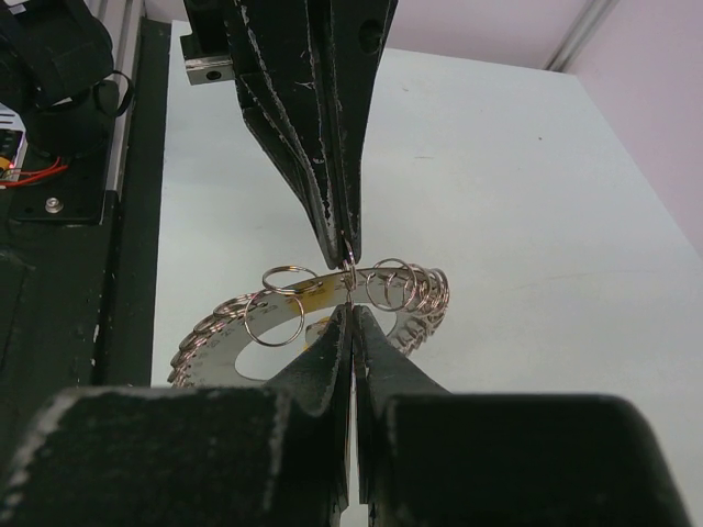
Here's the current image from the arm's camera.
point 638,210 depth (from camera):
62.3 centimeters
point-to-point distance point 123,17–point 660,181:
80.1 centimeters
distance camera to point 18,100:
35.1 centimeters
